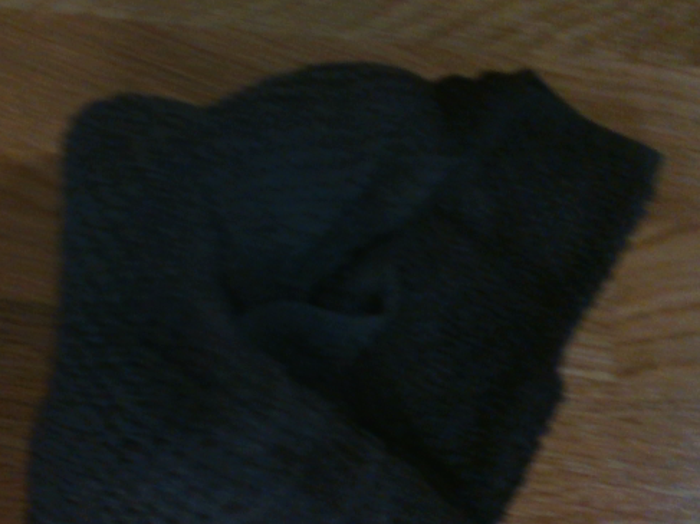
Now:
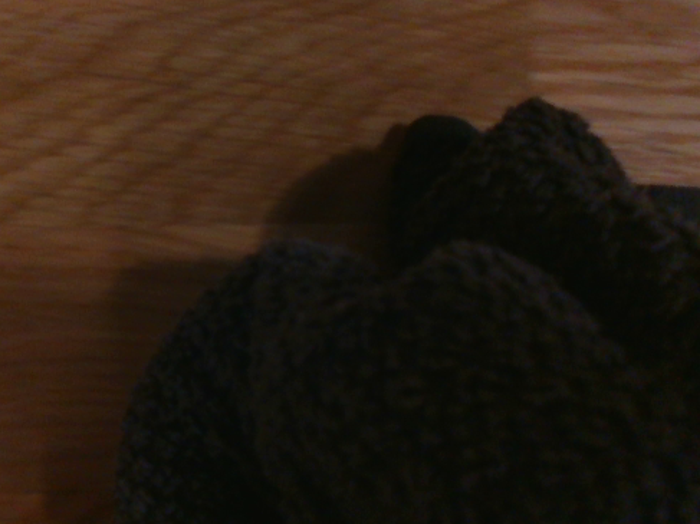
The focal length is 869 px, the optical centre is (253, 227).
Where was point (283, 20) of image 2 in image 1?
out of view
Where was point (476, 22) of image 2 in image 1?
out of view
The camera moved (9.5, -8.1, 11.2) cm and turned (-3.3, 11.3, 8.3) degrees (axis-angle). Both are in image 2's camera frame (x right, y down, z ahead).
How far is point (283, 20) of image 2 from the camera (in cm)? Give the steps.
Match in image 1: out of view, so can't triangulate
Depth by eye ≈ 19.5 cm
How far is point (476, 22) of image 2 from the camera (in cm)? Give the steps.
Match in image 1: out of view, so can't triangulate
Depth by eye ≈ 19.6 cm
